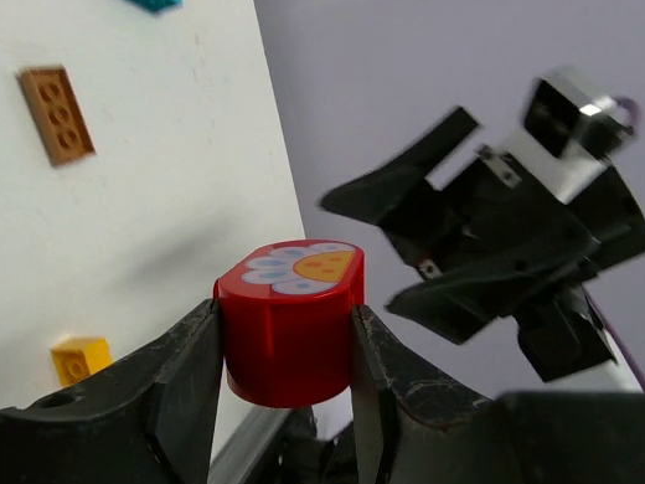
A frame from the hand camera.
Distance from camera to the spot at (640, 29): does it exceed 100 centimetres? no
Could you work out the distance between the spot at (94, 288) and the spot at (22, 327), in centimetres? 6.4
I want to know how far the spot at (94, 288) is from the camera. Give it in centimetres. 36.0
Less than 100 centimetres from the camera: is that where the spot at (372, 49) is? yes
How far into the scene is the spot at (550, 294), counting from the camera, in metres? 0.366
